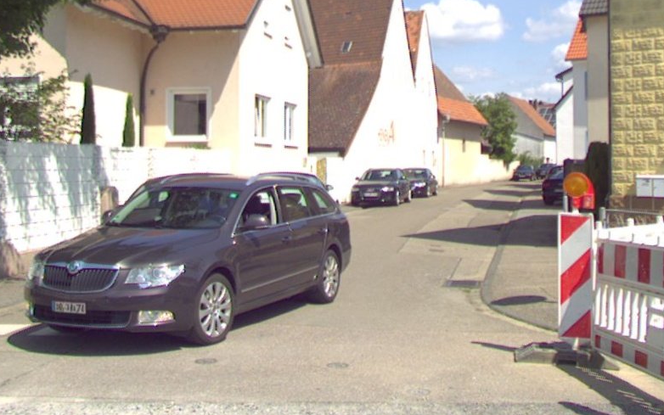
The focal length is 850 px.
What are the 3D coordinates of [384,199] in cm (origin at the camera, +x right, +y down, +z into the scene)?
(191, -31, 3136)

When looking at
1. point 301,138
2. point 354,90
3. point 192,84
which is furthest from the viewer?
point 354,90

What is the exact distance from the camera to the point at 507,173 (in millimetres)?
76713

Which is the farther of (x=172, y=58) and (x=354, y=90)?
(x=354, y=90)

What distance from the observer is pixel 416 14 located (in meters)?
52.3

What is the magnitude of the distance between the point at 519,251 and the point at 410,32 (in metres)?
36.3

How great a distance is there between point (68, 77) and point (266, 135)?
748cm

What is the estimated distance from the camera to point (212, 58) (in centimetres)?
2205

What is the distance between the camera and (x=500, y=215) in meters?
31.3

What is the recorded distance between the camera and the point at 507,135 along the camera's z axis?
76.0 metres

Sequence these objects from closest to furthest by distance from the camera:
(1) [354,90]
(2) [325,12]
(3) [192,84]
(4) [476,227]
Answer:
(3) [192,84], (4) [476,227], (1) [354,90], (2) [325,12]

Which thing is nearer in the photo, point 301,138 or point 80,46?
point 80,46

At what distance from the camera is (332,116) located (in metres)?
36.5

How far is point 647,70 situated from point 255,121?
11.1 meters

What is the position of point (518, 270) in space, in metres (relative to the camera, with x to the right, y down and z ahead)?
(3.03, 0.98, 14.11)

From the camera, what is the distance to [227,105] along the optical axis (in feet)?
72.3

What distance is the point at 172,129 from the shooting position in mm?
22485

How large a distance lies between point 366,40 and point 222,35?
20.2 metres

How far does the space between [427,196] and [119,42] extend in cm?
2144

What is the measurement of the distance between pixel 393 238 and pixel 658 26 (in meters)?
7.17

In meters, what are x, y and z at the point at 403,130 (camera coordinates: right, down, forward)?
(3.76, -3.99, 44.75)

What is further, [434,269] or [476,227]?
[476,227]

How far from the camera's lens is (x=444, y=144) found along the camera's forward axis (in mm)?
56704
